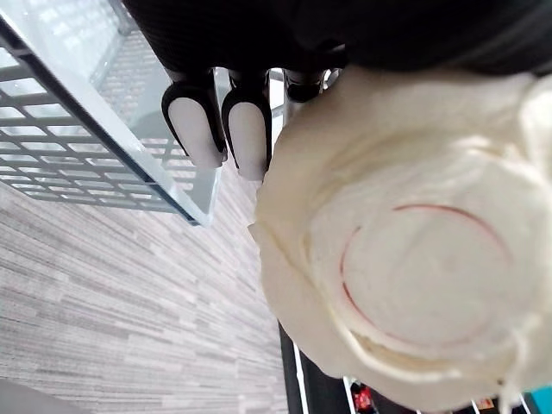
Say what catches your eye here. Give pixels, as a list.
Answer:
- floor (103, 293)

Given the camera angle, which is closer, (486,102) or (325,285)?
(486,102)

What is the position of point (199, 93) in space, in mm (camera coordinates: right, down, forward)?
(-28, -41, 87)

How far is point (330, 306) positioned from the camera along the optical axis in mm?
75

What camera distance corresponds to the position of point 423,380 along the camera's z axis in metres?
0.07

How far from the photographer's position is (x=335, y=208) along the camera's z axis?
0.218 feet

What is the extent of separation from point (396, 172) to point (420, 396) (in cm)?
6.3

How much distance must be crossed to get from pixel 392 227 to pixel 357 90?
0.03m

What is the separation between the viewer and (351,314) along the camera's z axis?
74mm

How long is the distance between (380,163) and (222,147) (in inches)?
2.80

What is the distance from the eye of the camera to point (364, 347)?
7.4cm

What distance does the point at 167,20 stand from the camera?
0.07m

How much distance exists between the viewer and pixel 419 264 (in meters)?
0.06

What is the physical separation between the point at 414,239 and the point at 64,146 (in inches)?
8.69

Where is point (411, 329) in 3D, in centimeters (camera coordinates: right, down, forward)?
(3.4, 3.0, 6.9)

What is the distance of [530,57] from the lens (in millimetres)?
47
